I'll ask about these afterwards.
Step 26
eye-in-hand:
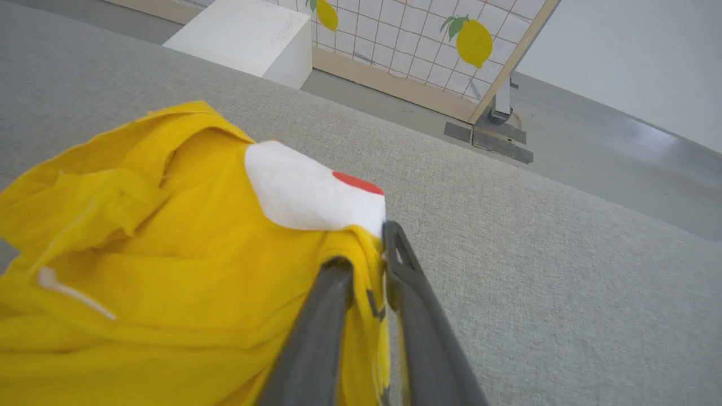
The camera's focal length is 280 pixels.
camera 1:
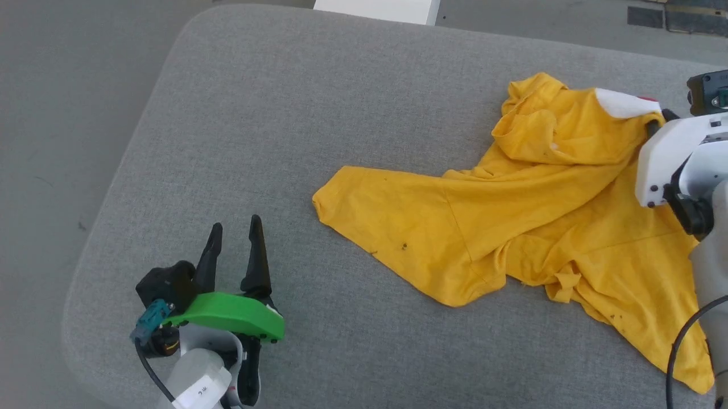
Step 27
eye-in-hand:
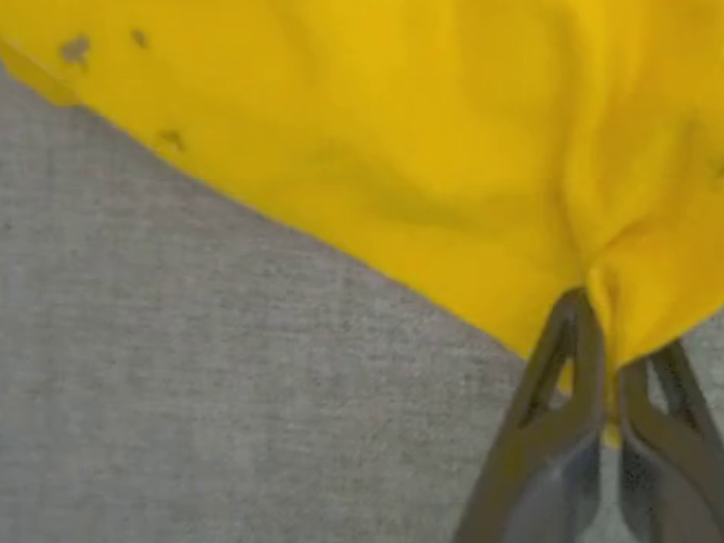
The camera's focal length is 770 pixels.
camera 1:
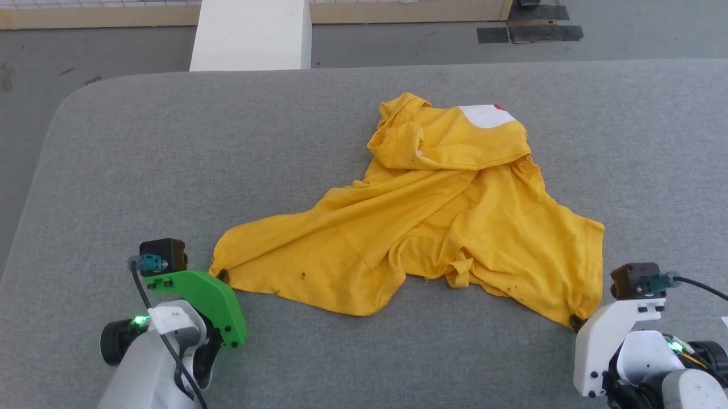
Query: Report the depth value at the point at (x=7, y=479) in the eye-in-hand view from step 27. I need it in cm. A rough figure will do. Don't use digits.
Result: thirteen centimetres
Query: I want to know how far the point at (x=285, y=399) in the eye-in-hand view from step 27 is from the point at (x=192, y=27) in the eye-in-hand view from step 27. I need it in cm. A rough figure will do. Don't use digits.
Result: five centimetres
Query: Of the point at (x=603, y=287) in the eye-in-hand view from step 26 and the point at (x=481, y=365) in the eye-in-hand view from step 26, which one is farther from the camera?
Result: the point at (x=603, y=287) in the eye-in-hand view from step 26
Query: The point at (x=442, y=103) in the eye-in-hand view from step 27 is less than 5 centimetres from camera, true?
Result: no
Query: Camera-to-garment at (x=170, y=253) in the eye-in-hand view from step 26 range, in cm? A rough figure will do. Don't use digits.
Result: twelve centimetres
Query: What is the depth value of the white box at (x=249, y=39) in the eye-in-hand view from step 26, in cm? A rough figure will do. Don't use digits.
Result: fifty-nine centimetres
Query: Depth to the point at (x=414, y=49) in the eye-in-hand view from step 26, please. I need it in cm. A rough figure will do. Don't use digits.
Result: sixty-five centimetres
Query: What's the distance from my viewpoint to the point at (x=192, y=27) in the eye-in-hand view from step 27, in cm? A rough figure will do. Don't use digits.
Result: eleven centimetres
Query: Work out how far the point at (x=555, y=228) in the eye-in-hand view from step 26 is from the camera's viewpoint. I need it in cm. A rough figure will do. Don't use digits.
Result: twenty-one centimetres
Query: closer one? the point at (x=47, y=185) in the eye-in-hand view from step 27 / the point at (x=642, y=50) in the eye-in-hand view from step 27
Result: the point at (x=642, y=50) in the eye-in-hand view from step 27
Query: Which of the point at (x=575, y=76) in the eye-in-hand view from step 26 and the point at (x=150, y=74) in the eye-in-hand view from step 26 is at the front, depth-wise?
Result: the point at (x=150, y=74) in the eye-in-hand view from step 26
